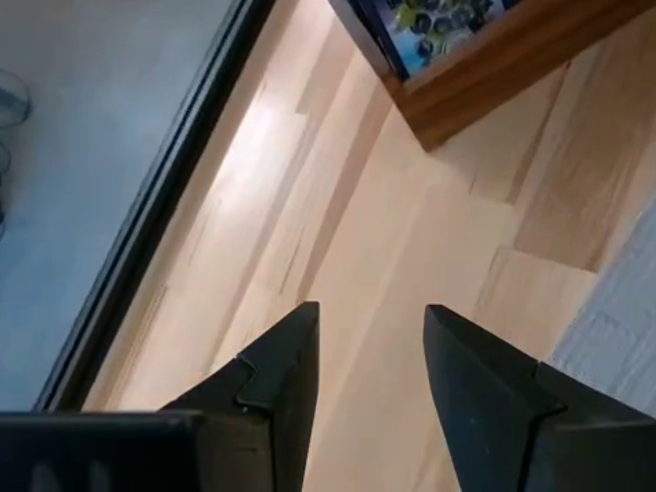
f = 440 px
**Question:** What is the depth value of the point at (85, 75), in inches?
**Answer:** around 95.6 inches

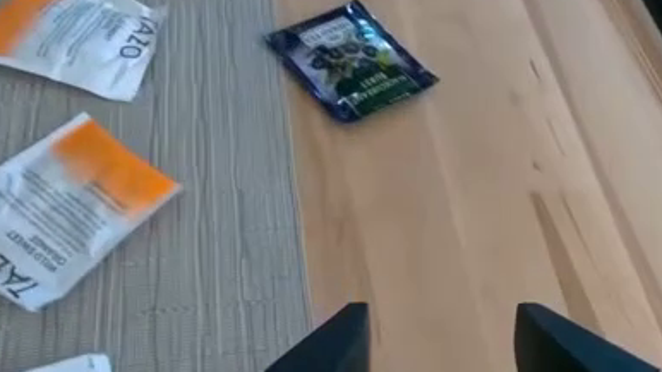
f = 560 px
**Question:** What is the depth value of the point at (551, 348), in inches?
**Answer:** around 3.2 inches

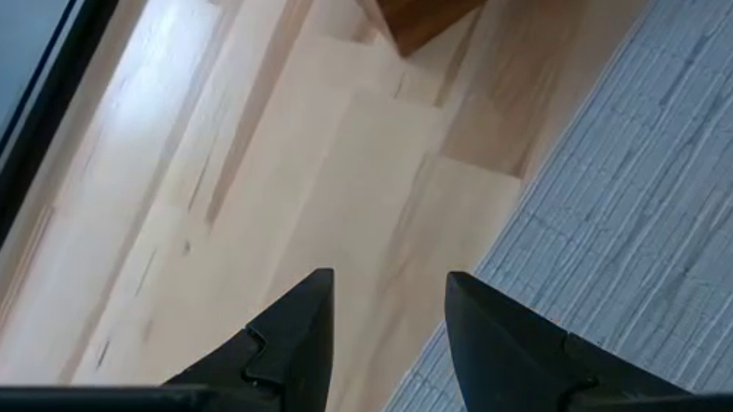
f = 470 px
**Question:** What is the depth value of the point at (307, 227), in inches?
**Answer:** around 8.9 inches

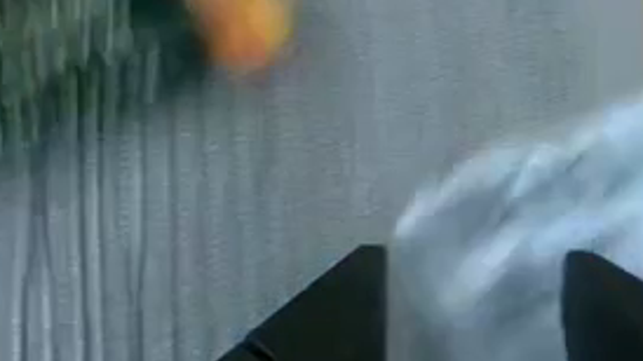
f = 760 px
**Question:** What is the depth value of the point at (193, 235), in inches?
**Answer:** around 4.5 inches

